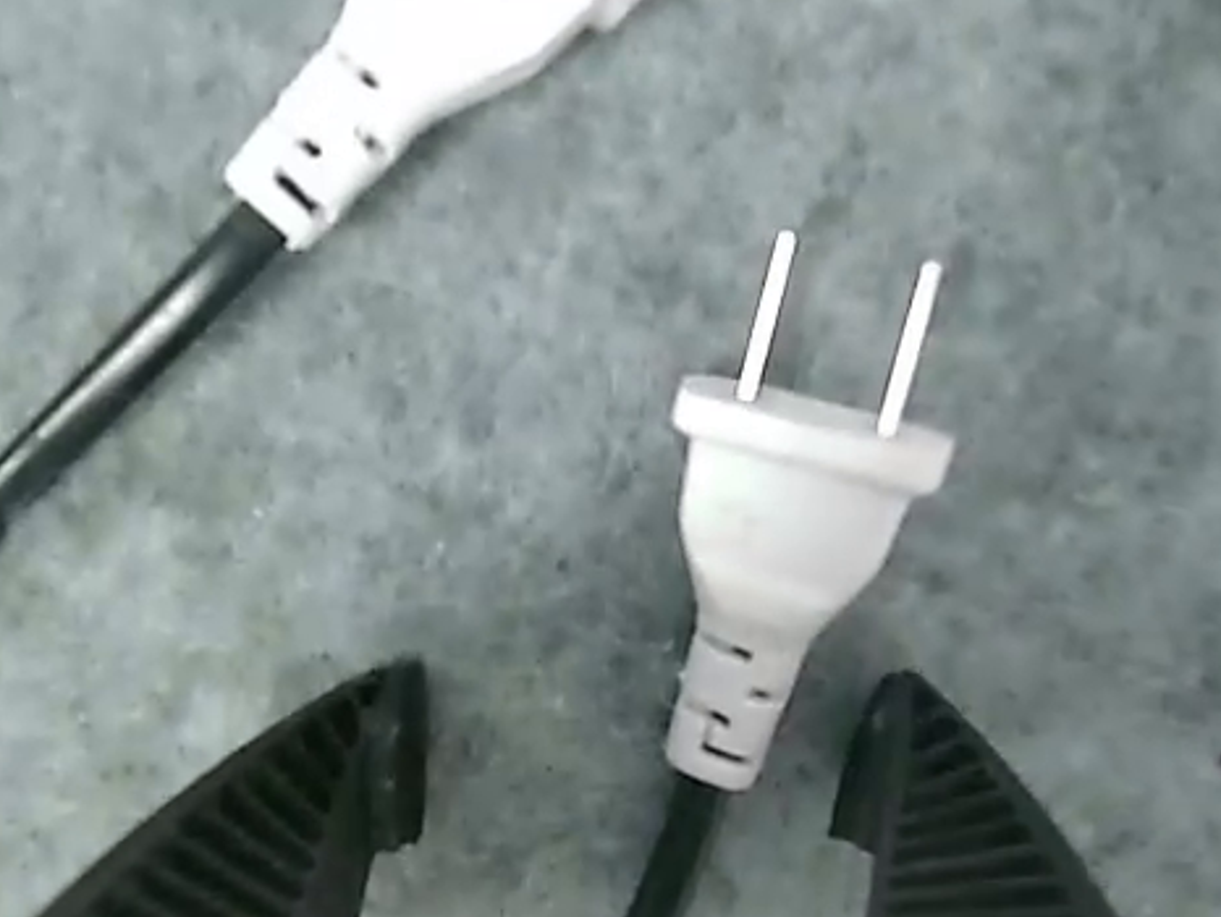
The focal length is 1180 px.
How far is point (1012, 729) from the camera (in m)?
0.129
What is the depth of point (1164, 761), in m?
0.132
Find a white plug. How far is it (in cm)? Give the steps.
Location: (800, 486)
Edge pixels: (689, 441), (882, 563)
Span in pixels = sqrt((882 - 689)^2 + (563 - 441)^2) = 228 px
Actual span: about 2.3 cm
Depth = focal length * actual span / span in pixels = 1180 * 2.3 / 228 = 11.9 cm
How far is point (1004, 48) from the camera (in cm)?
12.1
